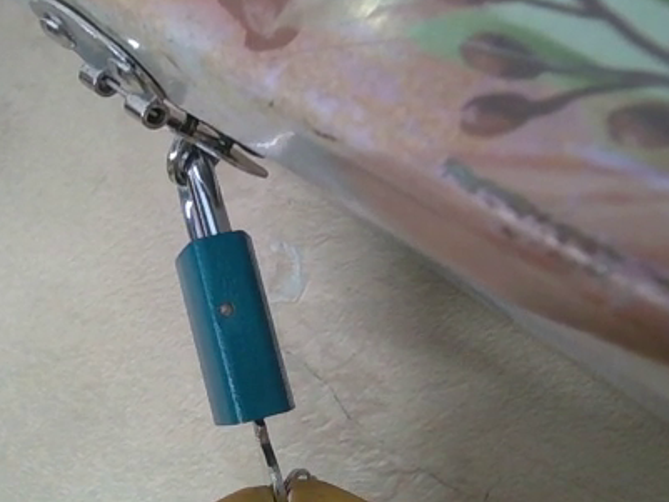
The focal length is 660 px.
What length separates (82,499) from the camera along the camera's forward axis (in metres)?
0.148

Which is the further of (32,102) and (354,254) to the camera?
(32,102)

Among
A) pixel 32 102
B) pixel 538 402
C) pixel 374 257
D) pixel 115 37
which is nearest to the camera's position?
pixel 115 37

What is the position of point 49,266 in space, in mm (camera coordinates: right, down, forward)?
(-79, 4, 177)

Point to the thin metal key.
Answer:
(272, 457)

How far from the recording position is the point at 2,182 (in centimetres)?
19.7

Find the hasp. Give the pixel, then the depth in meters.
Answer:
(129,77), 0.076 meters

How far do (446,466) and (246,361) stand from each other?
2.07 inches

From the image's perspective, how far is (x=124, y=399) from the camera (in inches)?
5.96

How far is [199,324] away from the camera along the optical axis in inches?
3.29

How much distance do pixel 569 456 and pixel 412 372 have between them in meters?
0.030

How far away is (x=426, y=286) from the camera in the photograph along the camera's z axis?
5.06 inches

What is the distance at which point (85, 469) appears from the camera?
0.492 feet

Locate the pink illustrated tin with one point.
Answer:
[504, 84]

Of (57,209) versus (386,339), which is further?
(57,209)

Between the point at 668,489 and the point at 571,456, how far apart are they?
0.014 m

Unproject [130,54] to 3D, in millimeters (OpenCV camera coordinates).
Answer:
(-22, -21, 71)

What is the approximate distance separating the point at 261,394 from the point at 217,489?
0.209ft

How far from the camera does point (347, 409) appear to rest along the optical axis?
0.127 m

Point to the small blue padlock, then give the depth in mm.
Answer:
(232, 326), 82 mm

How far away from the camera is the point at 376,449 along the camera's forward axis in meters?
0.122
